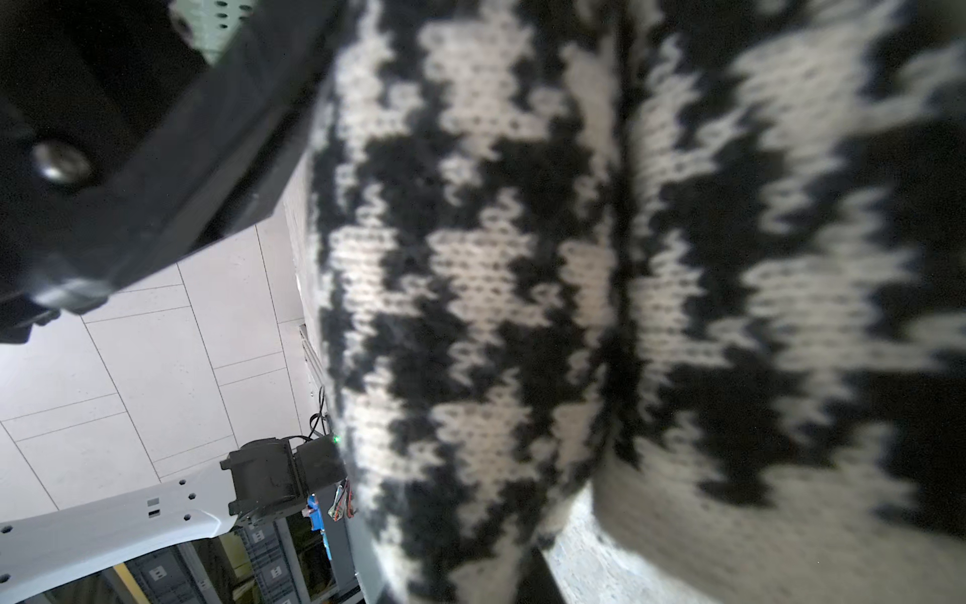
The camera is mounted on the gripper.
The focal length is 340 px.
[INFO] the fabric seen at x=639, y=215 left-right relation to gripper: Right
